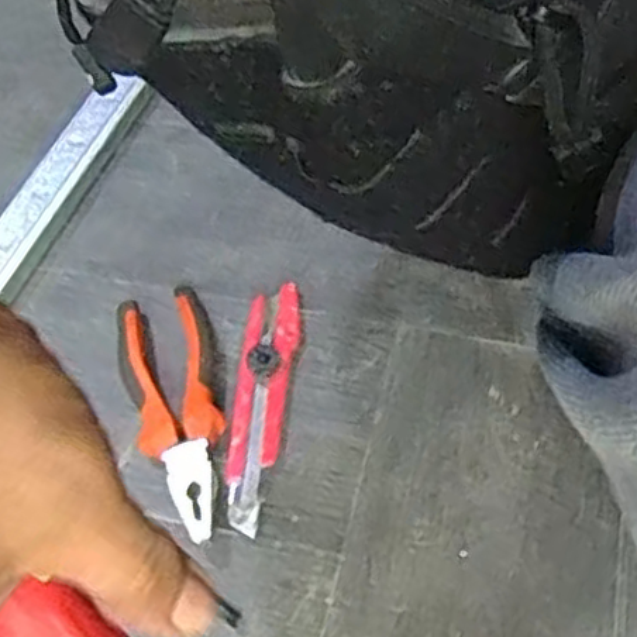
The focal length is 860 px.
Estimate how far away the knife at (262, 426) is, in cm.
54.9
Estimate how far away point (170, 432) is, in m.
0.534
